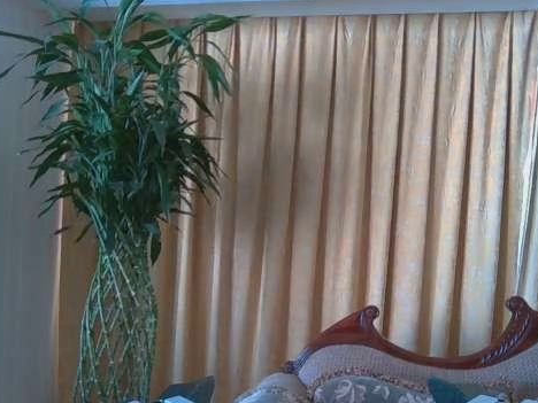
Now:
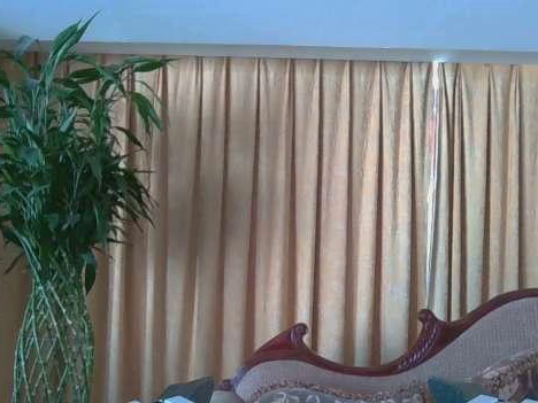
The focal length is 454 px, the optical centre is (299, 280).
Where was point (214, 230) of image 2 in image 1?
[283, 203]
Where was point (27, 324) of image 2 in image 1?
[92, 293]
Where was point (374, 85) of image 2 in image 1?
[466, 41]
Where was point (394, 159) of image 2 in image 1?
[487, 125]
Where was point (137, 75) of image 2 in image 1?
[207, 35]
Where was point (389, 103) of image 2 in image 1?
[483, 62]
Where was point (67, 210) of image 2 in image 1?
[132, 178]
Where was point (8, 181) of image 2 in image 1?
[76, 148]
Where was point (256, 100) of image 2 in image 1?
[333, 62]
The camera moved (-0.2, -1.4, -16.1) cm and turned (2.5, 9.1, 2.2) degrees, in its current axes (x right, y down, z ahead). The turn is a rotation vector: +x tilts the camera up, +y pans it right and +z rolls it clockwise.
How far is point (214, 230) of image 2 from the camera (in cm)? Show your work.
In image 1: (283, 203)
Lens distortion: small
Without the rotation = (283, 203) rotated by (-2.5, -9.1, -2.2) degrees = (207, 224)
Parallax in x = 207 - 214 = -7 px, too small to triangulate
Depth by eye ≈ 254.7 cm
